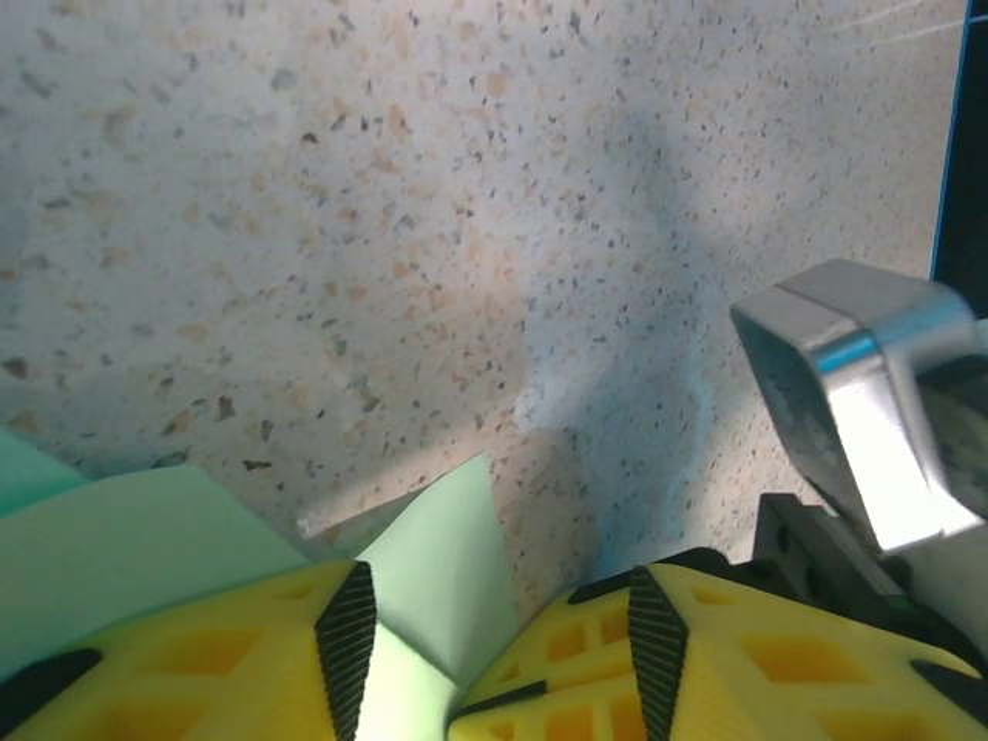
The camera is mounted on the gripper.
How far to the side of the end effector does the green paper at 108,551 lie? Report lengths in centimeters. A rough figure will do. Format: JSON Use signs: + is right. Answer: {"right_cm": -5}
